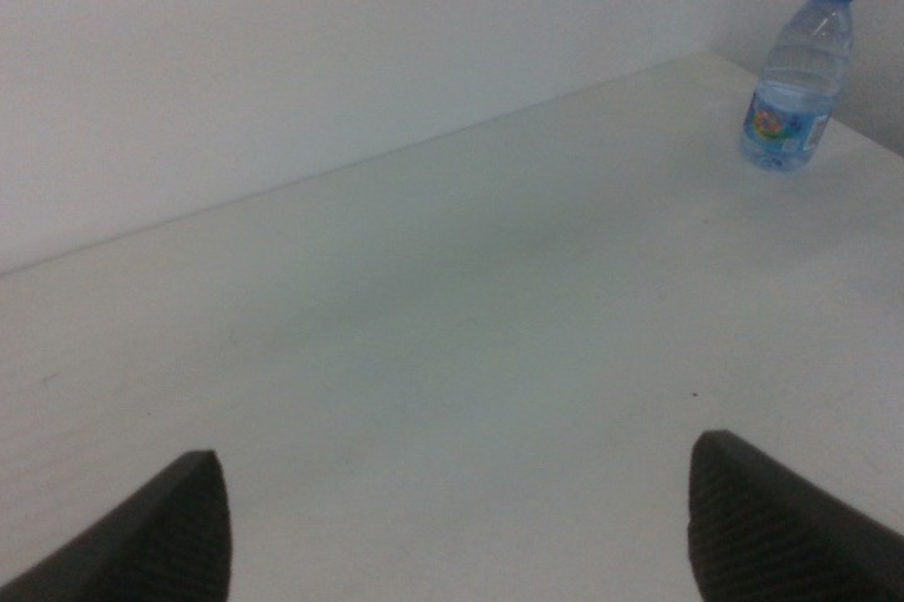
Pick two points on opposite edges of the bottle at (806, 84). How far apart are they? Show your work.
Actual span ~ 6.0 cm
Opposite edges: (765, 67), (836, 96)
Apparent span = sqrt((836 - 765)**2 + (96 - 67)**2) = 77 px
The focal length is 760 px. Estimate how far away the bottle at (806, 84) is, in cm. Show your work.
Distance from the camera = focal length * actual span / apparent span = 760 * 6.0 / 77 = 59.2 cm
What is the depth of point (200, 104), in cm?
57.1
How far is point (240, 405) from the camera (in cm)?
50.8
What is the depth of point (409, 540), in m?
0.43
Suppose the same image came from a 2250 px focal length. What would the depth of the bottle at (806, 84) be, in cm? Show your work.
Distance from the camera = focal length * actual span / apparent span = 2250 * 6.0 / 77 = 175.3 cm
